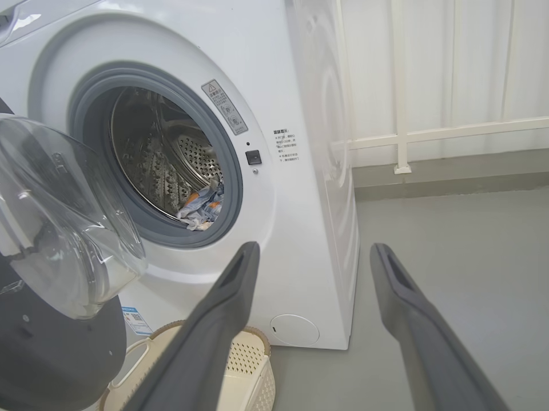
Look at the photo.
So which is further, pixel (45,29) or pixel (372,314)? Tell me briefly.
Pixel (372,314) is further away.
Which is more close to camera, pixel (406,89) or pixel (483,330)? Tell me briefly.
Pixel (483,330) is the nearer one.
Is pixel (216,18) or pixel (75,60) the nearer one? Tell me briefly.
Should be pixel (216,18).
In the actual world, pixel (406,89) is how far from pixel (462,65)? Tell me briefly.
Straight line: 210 millimetres.
